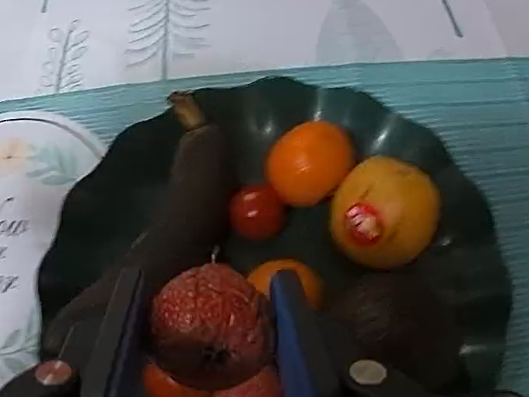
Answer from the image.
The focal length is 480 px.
To be horizontally centred in the photo, the red sticker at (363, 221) would need to move left.
The horizontal direction the tomato at (255, 211) must move in the image to reach the red sticker is right.
